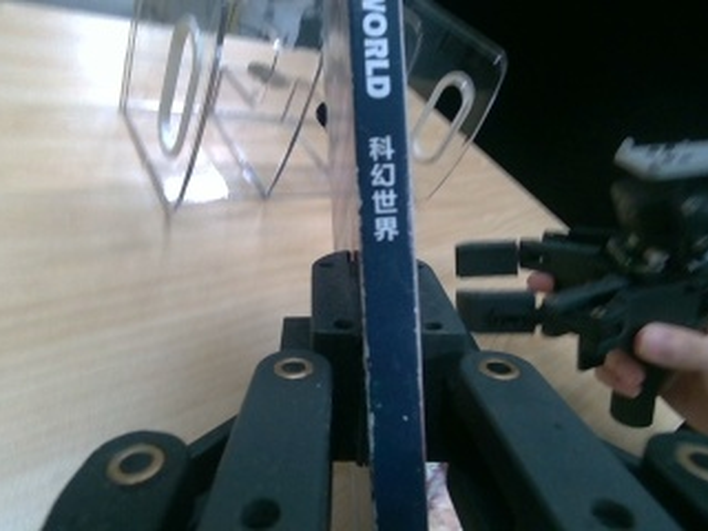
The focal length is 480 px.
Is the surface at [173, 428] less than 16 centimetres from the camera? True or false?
false

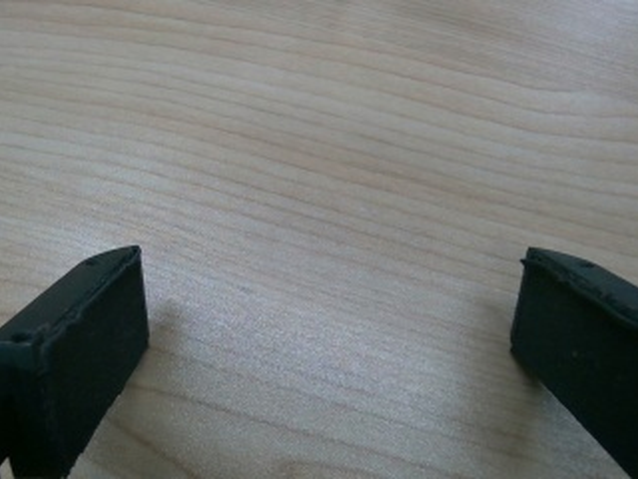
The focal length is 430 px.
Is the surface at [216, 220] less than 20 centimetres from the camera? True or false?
true

